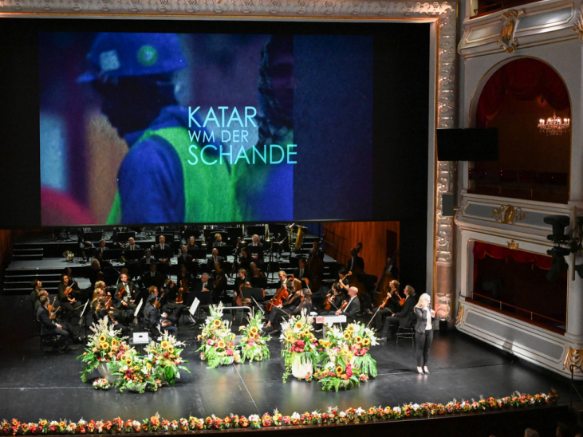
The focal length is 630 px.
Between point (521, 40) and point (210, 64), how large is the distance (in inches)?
230

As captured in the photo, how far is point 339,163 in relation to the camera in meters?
13.5

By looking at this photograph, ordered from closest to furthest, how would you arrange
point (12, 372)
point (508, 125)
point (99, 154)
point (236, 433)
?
1. point (236, 433)
2. point (12, 372)
3. point (99, 154)
4. point (508, 125)

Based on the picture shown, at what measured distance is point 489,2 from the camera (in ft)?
44.1

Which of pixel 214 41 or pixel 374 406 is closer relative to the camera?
pixel 374 406

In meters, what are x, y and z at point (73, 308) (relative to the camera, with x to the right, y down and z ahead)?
(-4.16, 1.72, 11.71)

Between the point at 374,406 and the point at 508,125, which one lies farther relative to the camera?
the point at 508,125

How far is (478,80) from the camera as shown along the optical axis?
1289 centimetres

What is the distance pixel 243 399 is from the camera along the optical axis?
9.65 metres

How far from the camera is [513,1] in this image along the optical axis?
41.3 feet

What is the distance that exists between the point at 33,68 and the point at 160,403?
697cm

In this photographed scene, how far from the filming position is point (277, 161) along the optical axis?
13.1m

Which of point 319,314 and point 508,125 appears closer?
point 319,314

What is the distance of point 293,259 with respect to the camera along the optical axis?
1685 cm

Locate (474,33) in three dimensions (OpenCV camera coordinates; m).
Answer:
(3.62, -3.73, 12.84)

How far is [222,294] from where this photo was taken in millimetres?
13387

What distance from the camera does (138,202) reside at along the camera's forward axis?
1258 centimetres

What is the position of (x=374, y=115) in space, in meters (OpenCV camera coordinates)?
(1.75, -2.22, 13.61)

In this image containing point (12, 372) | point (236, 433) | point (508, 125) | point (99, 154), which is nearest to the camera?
point (236, 433)

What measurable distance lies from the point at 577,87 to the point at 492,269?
14.4 feet

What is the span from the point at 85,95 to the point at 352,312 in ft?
21.9

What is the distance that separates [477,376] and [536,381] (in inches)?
36.1

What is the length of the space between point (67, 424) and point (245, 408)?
2.51m
